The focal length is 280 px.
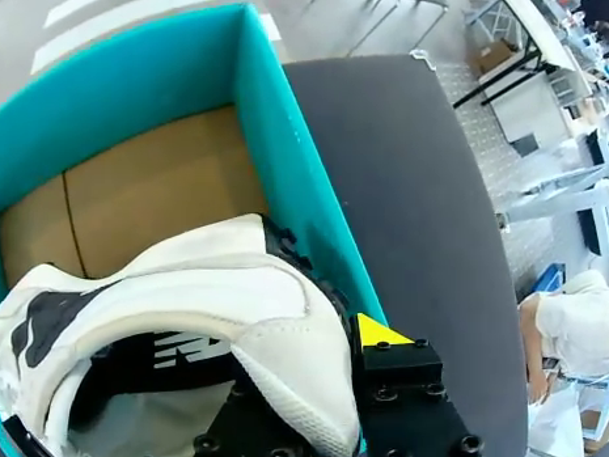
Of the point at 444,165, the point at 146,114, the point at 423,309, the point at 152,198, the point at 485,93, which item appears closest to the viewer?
the point at 146,114

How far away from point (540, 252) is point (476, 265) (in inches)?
74.94

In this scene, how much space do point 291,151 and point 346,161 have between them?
0.158 m

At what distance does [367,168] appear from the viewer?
30.5 centimetres

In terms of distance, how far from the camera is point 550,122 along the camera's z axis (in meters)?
1.109

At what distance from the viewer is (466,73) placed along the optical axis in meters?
1.470

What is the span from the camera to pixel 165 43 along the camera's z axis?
14.1 centimetres

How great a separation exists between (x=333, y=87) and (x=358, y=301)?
26.7 centimetres

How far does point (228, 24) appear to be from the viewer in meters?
0.148

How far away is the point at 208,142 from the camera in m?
0.255

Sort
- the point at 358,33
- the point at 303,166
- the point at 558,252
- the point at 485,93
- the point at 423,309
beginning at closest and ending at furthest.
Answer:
1. the point at 303,166
2. the point at 423,309
3. the point at 358,33
4. the point at 485,93
5. the point at 558,252

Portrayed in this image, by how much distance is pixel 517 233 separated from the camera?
1429 millimetres

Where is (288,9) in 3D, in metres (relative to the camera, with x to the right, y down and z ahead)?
(-0.133, -1.216, 1.192)

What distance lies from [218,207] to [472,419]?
1.599 feet

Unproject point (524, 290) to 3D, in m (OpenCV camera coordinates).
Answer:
(1.476, 0.451, 1.408)

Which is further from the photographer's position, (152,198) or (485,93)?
(485,93)

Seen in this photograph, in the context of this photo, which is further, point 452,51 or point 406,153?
point 452,51

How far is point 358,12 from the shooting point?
130.6 centimetres

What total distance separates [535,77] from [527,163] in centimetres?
72.5

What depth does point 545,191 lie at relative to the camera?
1227 millimetres

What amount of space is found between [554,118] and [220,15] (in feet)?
6.251

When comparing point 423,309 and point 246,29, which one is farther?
point 423,309

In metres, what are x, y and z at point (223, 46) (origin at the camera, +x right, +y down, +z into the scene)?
(-0.067, -0.136, 0.171)
